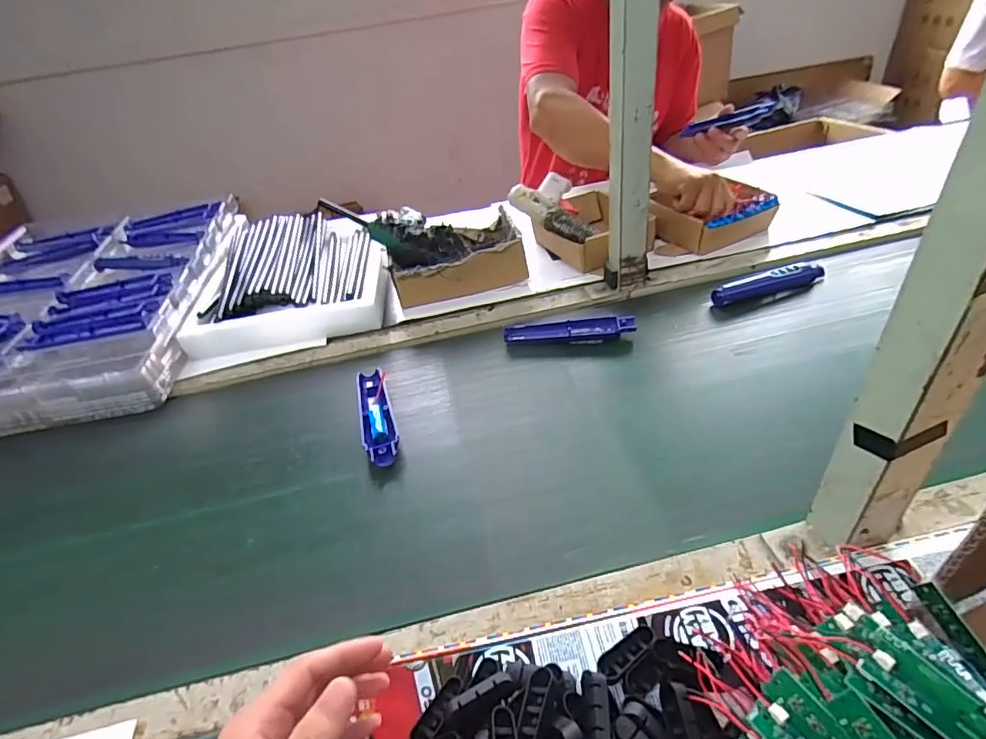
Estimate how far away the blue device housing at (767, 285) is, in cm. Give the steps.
Edges: (710, 298), (824, 270)
Real span: about 16.7 cm
Apparent span = sqrt((824 - 710)^2 + (298 - 270)^2) = 117 px
Focal length: about 520 px
Distance from the camera = focal length * real span / apparent span = 520 * 16.7 / 117 = 74.2 cm
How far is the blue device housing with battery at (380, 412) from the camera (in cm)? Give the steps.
Edges: (365, 373), (385, 468)
Real span: about 11.3 cm
Apparent span = sqrt((385 - 365)^2 + (468 - 373)^2) = 97 px
Distance from the camera = focal length * real span / apparent span = 520 * 11.3 / 97 = 60.6 cm
